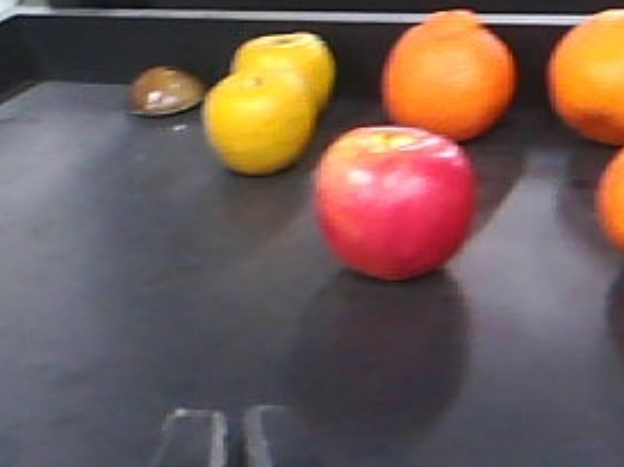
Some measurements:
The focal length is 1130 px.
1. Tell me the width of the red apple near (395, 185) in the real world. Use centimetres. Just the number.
9.1
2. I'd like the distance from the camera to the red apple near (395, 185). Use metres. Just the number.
0.625
